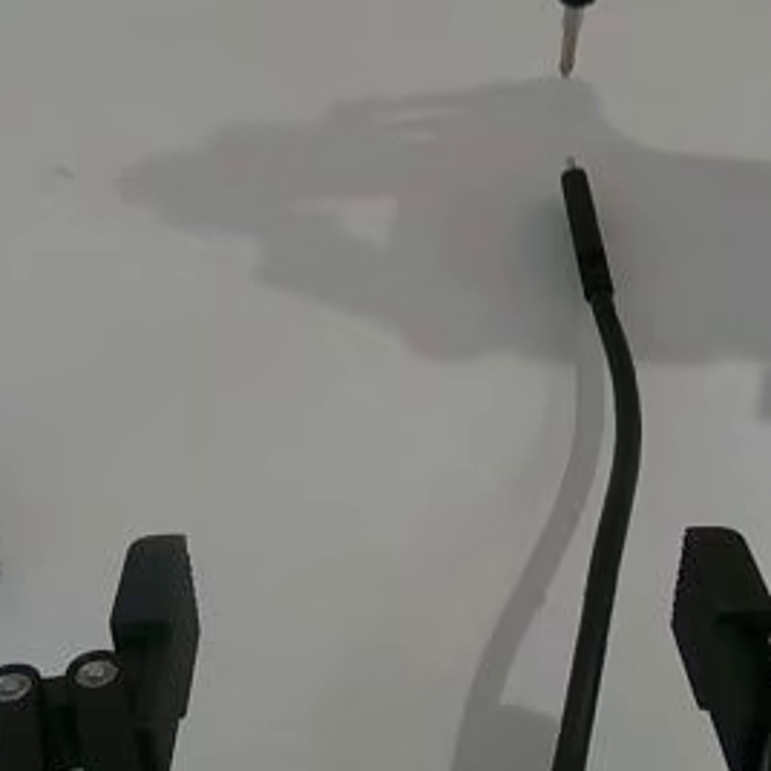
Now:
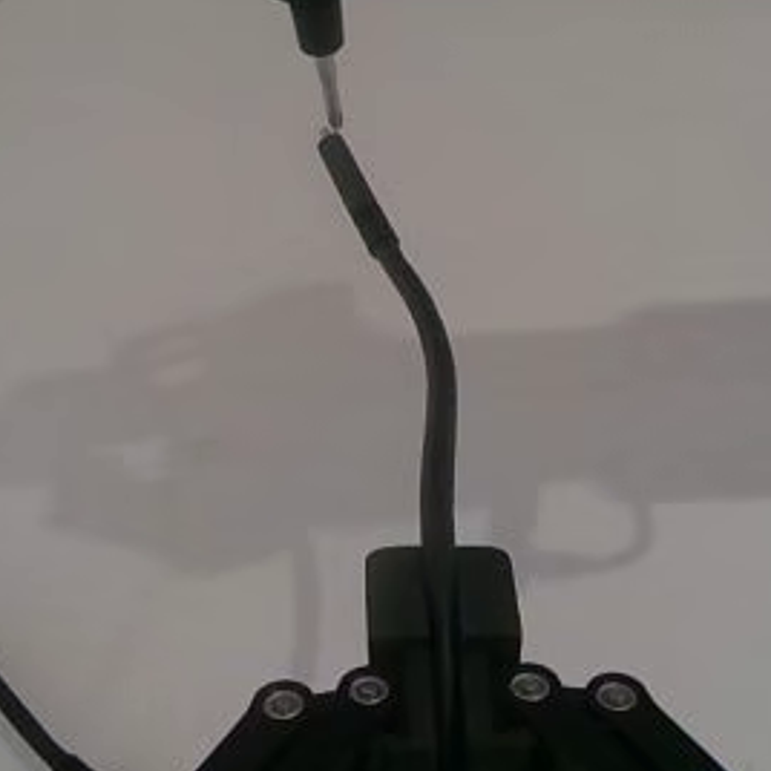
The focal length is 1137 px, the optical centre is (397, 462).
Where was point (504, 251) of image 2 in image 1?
[407, 43]
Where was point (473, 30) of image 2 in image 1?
out of view
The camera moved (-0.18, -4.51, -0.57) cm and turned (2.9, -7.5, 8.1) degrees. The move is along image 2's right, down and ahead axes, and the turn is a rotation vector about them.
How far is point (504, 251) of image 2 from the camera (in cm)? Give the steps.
Same point in image 1: (407, 43)
Lens distortion: small
Corrected for the turn = (407, 43) rotated by (-2.9, 7.5, -8.1) degrees = (500, 97)
Parallax in y = 97 - 251 = -154 px
Pixels from centre = 97 - 462 = -365 px
Depth = (focal length * move down - pixels from centre * move ahead) / parallax = (1137 * (-4.51) - (-365) * (-0.57)) / (-154) = (-5127.87 - 208.05) / (-154) = -5335.92 / (-154) = 34.6 cm
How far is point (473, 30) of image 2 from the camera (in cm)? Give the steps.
Same point in image 1: out of view, so can't triangulate
Estimated depth ≈ 44.5 cm
